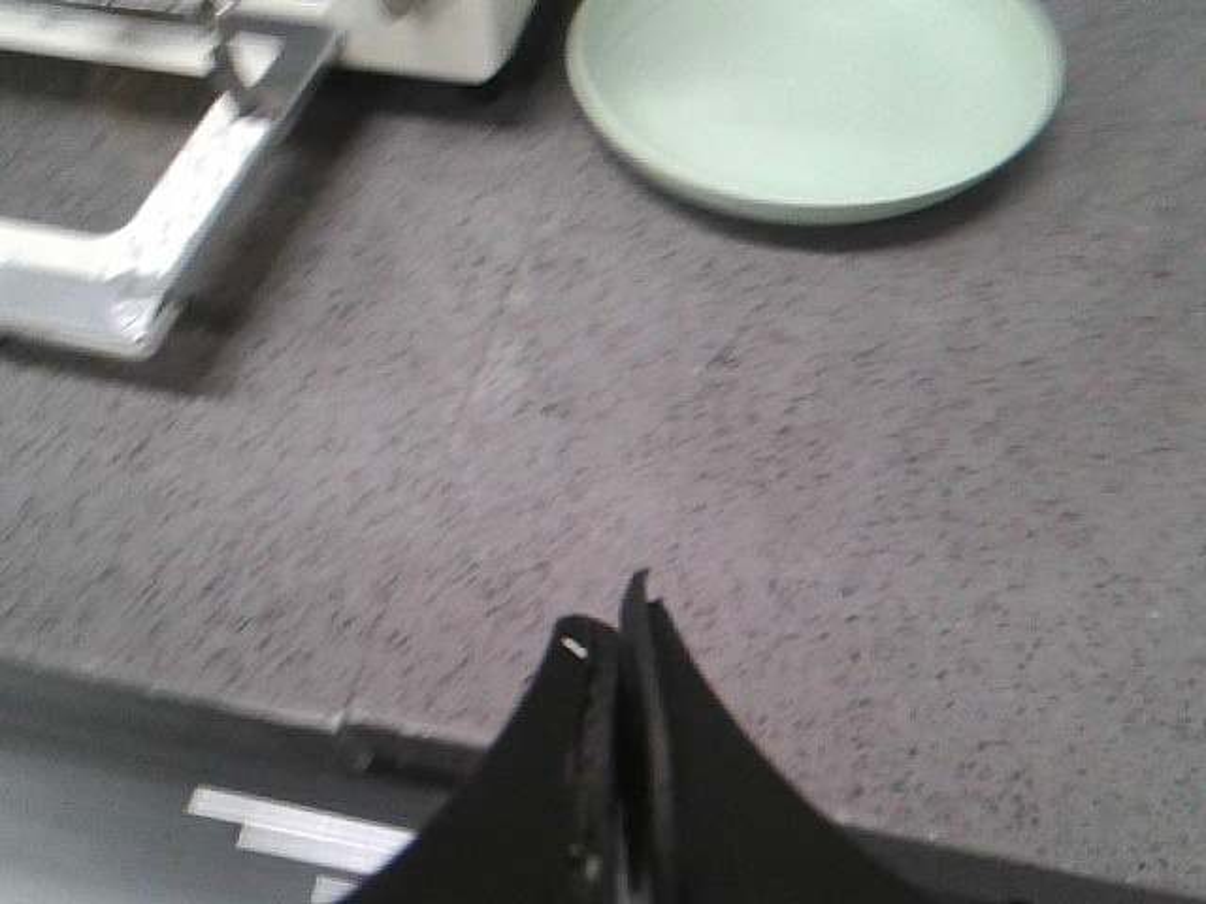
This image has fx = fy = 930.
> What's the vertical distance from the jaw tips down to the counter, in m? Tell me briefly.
The tool tip's height over the counter is 0.141 metres.
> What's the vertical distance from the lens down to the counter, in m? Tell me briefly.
The camera is 0.255 metres above the counter.
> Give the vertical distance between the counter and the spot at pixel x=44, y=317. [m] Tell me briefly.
Measured up from the counter, the spot at pixel x=44, y=317 is at 0.035 metres.
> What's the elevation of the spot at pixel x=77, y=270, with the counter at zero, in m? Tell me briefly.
The spot at pixel x=77, y=270 is 0.035 metres above the counter.
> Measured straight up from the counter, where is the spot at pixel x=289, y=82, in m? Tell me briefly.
The spot at pixel x=289, y=82 is 0.041 metres above the counter.
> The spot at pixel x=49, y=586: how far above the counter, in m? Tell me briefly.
Relative to the counter, the height of the spot at pixel x=49, y=586 is 0.000 metres.
